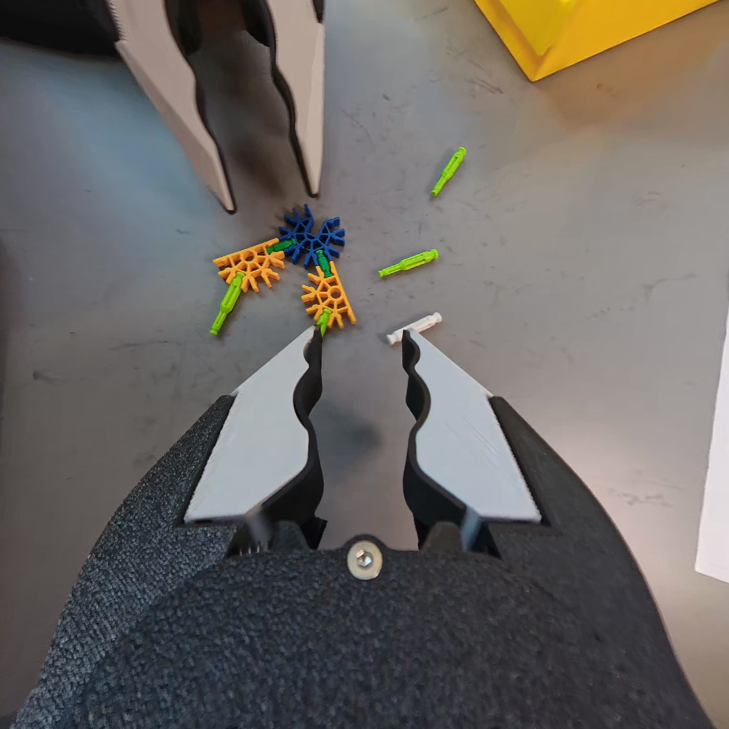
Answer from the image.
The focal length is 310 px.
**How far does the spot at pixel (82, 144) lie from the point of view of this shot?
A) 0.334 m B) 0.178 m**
B)

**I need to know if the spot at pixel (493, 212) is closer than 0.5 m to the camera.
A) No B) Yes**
B)

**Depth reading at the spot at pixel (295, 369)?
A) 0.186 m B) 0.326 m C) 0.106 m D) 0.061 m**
C)

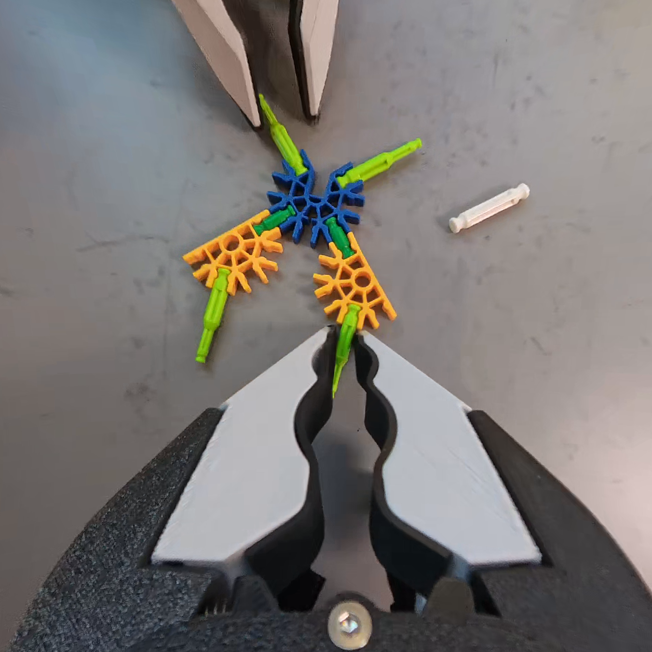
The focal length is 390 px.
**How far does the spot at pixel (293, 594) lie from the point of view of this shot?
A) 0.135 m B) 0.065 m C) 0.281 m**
A)

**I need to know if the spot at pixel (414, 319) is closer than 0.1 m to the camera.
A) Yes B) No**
B)

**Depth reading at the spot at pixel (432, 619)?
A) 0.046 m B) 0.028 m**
A)

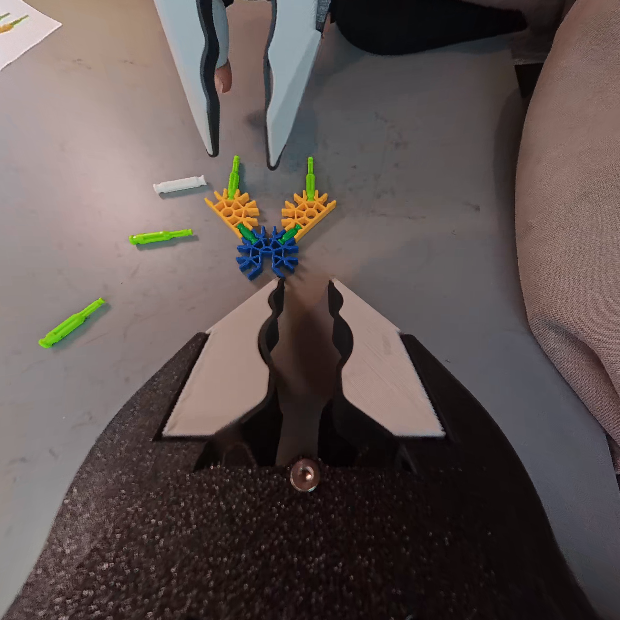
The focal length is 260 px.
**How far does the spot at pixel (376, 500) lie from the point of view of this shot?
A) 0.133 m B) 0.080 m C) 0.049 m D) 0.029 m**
C)

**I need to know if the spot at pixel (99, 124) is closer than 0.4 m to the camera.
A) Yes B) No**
A)

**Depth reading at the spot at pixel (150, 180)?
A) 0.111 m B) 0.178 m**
B)

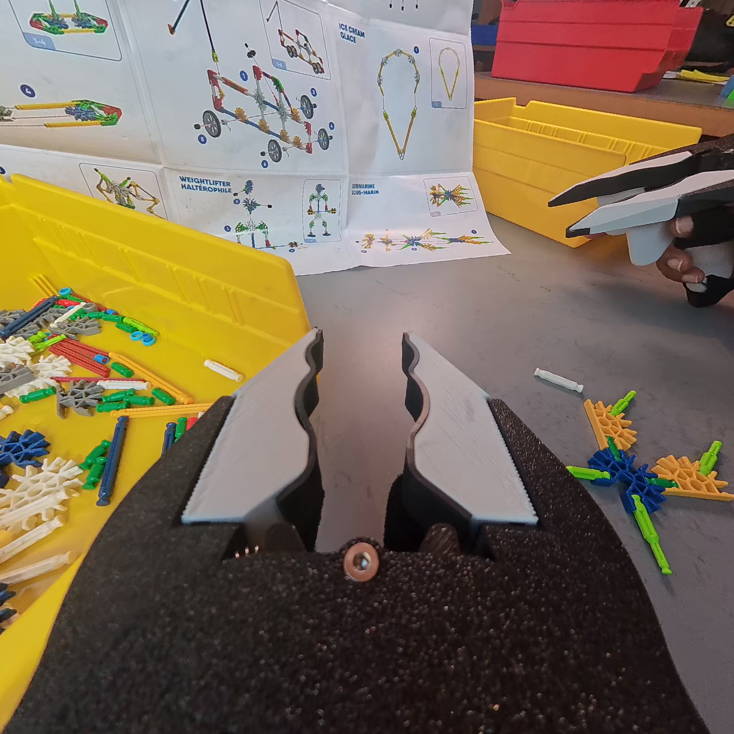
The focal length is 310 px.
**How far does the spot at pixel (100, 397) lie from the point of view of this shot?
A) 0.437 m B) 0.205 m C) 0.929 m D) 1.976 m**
B)

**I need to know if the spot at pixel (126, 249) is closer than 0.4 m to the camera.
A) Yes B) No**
A)

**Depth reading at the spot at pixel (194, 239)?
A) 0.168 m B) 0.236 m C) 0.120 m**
A)

